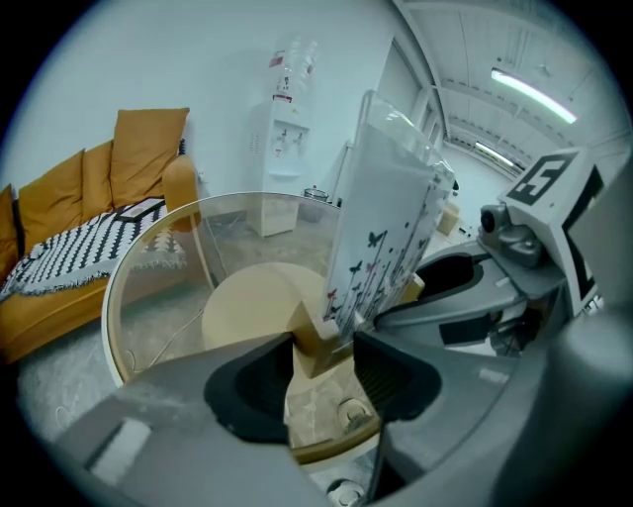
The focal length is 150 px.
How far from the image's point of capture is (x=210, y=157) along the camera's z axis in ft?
2.20

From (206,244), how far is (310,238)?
340mm

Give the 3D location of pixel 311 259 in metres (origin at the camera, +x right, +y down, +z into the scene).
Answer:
(-0.032, 0.017, 0.555)

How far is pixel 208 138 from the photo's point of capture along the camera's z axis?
0.59 metres

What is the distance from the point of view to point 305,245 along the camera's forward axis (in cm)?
54.5

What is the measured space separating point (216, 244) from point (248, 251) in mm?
114

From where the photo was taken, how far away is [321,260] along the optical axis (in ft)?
1.77

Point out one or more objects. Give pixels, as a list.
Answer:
- wooden base block (321, 343)
- water dispenser (281, 169)
- orange sofa (57, 198)
- striped throw (69, 249)

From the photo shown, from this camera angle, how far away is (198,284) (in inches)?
16.30

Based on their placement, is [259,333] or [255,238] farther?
[255,238]

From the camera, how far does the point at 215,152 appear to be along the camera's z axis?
0.67m

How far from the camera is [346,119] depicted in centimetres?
105.2

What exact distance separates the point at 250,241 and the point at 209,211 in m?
0.17

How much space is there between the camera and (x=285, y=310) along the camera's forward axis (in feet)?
1.39

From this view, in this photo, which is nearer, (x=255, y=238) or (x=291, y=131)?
(x=255, y=238)

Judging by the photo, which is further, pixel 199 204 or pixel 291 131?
pixel 291 131

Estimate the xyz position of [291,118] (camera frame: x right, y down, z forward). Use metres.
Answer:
(-0.146, -0.706, 0.601)

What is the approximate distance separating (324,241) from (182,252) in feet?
1.46
